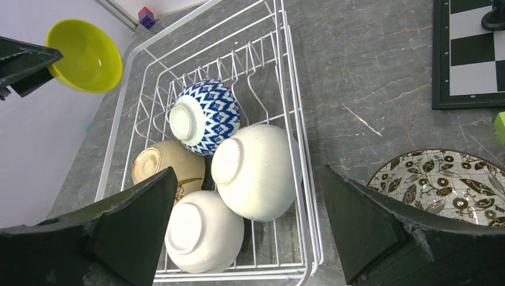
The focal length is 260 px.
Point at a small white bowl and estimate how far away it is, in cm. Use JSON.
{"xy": [251, 169], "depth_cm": 26.5}
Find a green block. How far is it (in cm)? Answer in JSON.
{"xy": [500, 118], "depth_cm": 23.5}
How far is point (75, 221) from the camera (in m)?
0.072
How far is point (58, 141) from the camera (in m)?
0.742
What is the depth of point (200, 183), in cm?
38.4
